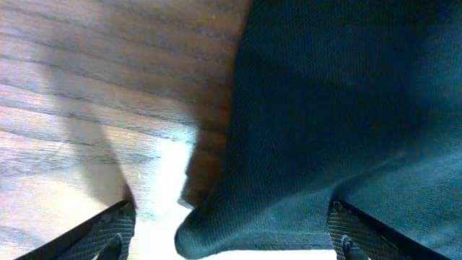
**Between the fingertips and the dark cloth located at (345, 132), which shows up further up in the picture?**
the dark cloth located at (345, 132)

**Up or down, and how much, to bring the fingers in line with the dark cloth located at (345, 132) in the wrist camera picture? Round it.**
up by 4 centimetres

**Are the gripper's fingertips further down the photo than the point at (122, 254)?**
no

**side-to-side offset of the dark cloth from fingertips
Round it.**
right by 4 centimetres

